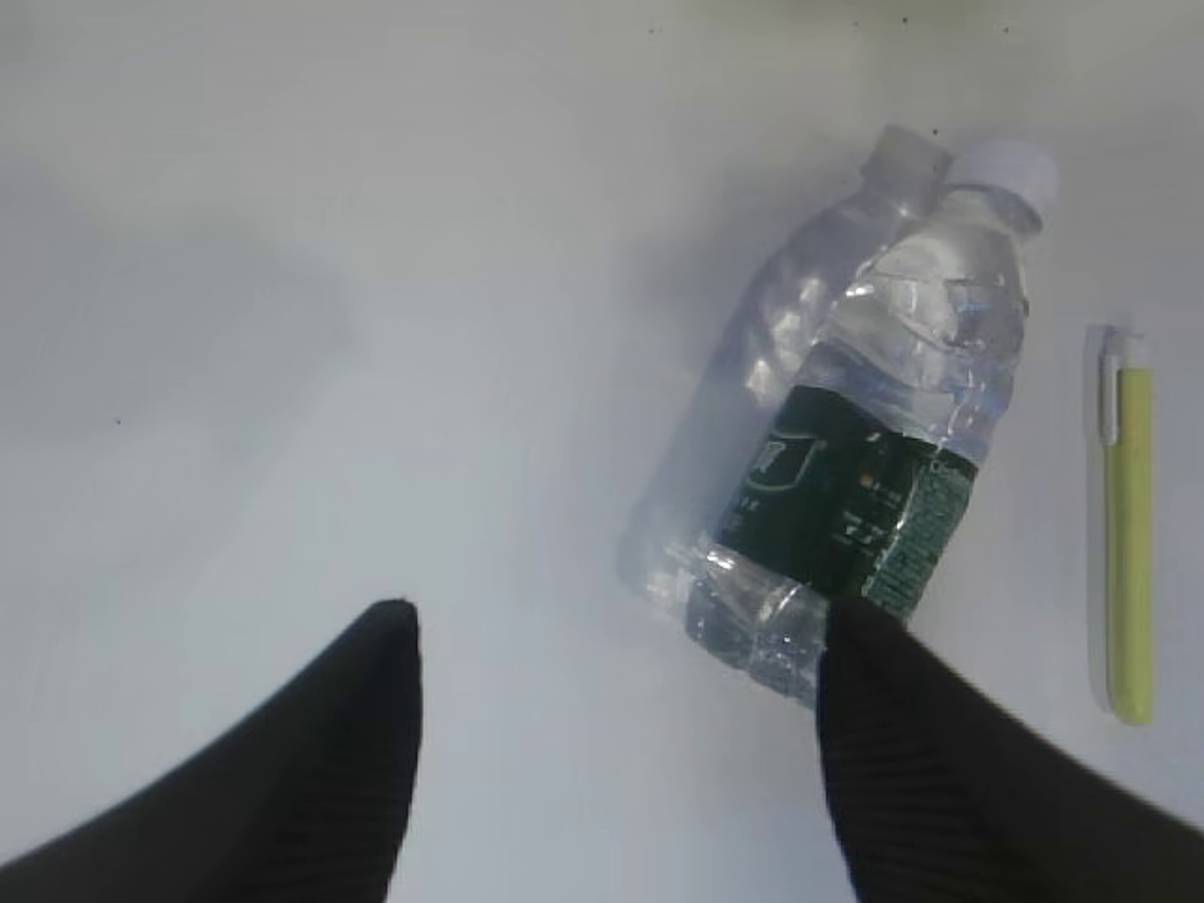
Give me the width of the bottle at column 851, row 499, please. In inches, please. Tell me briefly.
That'd be about 2 inches.
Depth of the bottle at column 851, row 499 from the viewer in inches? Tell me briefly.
Depth: 10 inches.
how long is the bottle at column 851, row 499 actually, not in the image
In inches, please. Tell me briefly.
My estimate is 7 inches.
